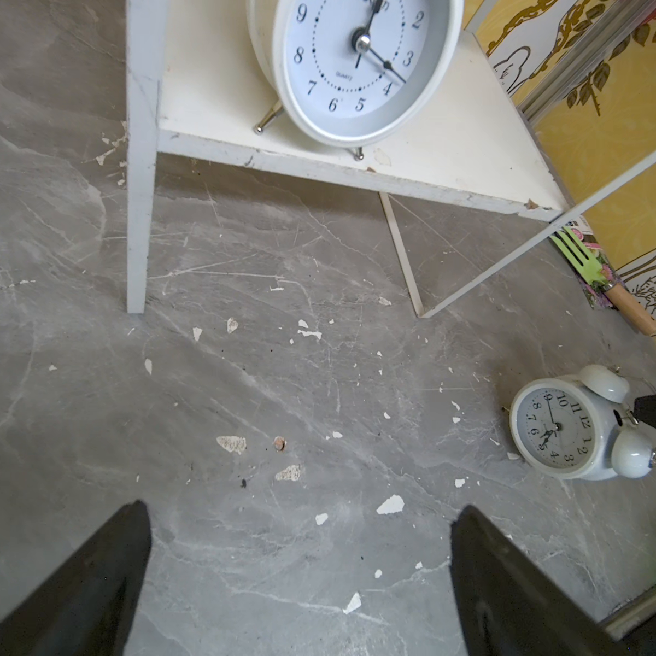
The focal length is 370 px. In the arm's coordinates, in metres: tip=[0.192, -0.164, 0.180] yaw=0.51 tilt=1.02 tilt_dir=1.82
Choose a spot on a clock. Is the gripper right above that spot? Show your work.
Clock: at (575, 435)
Going straight down, the gripper lands at: (190, 527)
Error right in the picture ≈ 0.302 m
Error up in the picture ≈ 0.063 m
Picture right, in the arm's axes = (cos(yaw), sin(yaw)) = (cos(0.51), sin(0.51)) = (0.873, 0.488)
Picture up, in the arm's axes = (-sin(yaw), cos(yaw)) = (-0.488, 0.873)
Move = error right · picture right + error up · picture up = 0.302 · (0.873, 0.488) + 0.063 · (-0.488, 0.873) = (0.233, 0.202) m
New position = tip + move = (0.192, -0.164) + (0.233, 0.202) = (0.425, 0.038) m
Length of the move = √(0.233² + 0.202²) = 0.308 m
Lined up (within 0.02 m)? 0.308 ≥ 0.02, so no
